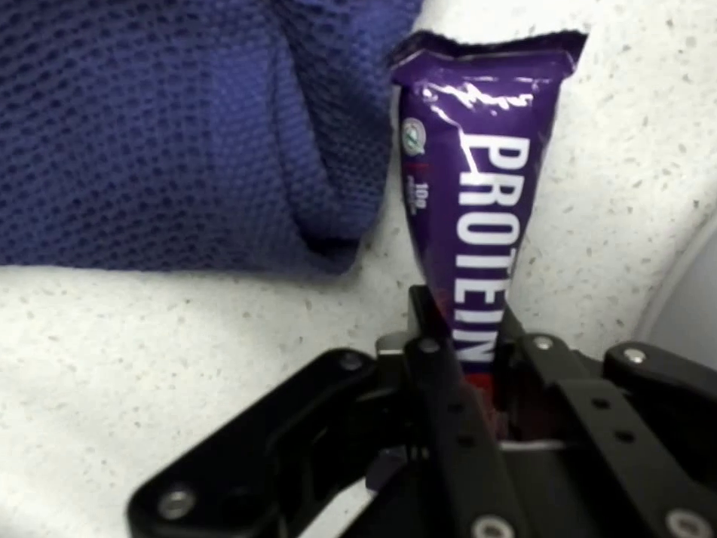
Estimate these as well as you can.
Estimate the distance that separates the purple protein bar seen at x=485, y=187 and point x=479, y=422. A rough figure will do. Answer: Approximately 5 cm.
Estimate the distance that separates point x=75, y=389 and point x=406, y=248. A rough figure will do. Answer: Approximately 14 cm.
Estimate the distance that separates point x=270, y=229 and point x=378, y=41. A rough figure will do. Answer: Approximately 6 cm.
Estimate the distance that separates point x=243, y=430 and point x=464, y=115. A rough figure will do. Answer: Approximately 8 cm.
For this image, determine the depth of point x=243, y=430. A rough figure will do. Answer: Point x=243, y=430 sits about 10 cm away.
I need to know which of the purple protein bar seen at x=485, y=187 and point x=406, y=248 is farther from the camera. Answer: Point x=406, y=248, by depth.
